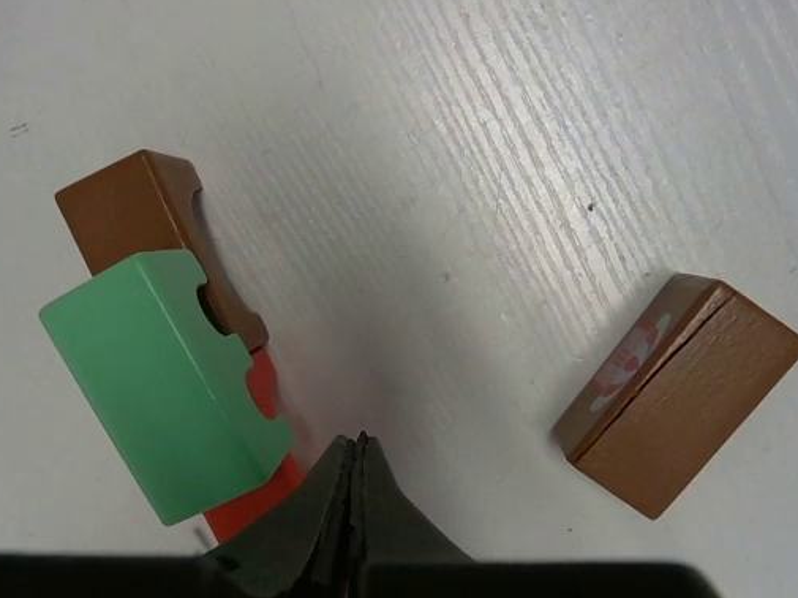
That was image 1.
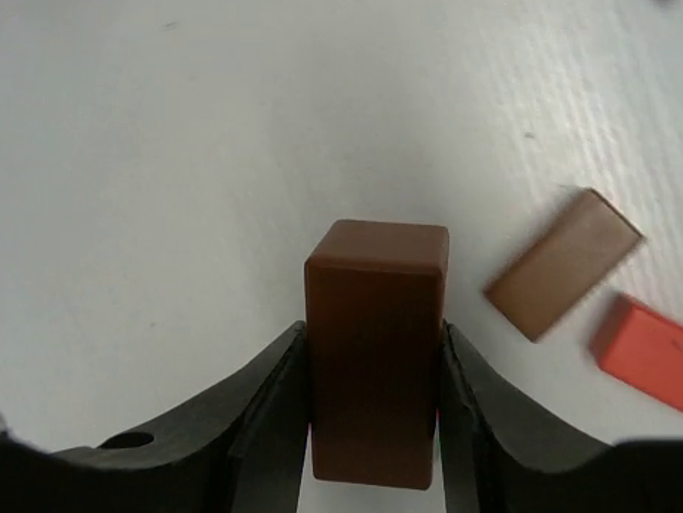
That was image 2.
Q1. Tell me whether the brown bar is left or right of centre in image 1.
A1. left

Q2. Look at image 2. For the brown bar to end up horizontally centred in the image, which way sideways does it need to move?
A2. left

